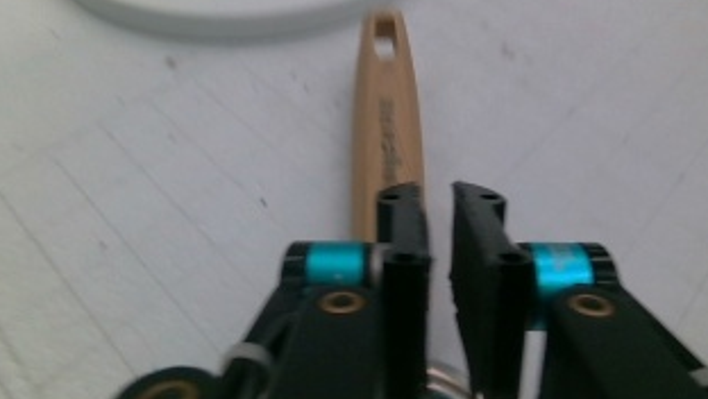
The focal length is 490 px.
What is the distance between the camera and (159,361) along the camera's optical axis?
0.143 metres

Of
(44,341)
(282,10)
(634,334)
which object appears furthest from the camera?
(282,10)

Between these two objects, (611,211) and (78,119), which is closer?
(611,211)

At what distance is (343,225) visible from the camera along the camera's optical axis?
168mm

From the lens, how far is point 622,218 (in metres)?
0.168

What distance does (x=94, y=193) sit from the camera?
177 mm

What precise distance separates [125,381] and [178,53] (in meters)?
0.140

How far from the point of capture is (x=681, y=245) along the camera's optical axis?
0.529 feet

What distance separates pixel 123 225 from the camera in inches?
6.69

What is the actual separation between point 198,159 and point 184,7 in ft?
0.254

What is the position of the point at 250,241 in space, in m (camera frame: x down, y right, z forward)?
(0.014, -0.034, 0.165)

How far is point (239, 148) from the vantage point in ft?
0.617

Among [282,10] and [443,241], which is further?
[282,10]

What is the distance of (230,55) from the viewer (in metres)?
0.219

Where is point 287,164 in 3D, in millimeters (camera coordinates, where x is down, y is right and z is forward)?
(-13, -24, 184)

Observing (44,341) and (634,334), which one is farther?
(44,341)

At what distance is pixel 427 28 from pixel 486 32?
28mm

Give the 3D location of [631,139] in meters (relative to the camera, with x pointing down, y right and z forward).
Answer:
(-0.024, 0.111, 0.189)

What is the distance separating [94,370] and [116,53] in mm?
139

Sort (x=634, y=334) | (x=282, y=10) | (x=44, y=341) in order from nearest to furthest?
(x=634, y=334) < (x=44, y=341) < (x=282, y=10)

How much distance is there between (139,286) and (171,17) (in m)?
0.123

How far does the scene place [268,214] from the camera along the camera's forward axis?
0.171 metres

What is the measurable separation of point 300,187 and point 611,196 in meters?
0.113
